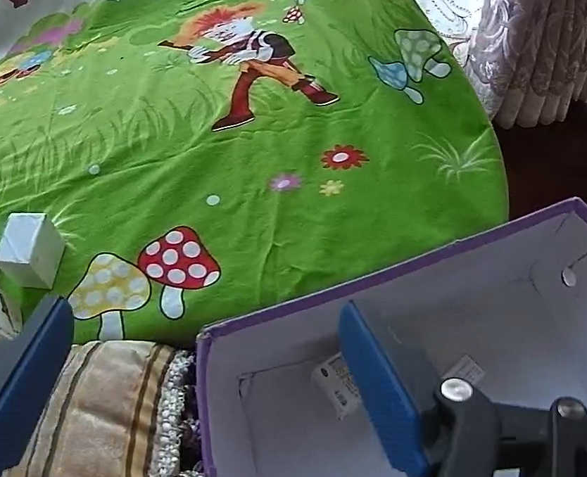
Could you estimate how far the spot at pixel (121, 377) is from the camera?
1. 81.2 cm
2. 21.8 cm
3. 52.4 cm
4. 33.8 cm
2. 21.8 cm
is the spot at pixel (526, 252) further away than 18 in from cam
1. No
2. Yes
1. No
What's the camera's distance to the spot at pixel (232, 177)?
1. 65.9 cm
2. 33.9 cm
2. 33.9 cm
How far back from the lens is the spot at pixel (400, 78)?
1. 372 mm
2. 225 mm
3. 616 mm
1. 372 mm
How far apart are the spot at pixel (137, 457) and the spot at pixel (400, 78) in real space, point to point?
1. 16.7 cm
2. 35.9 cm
2. 35.9 cm
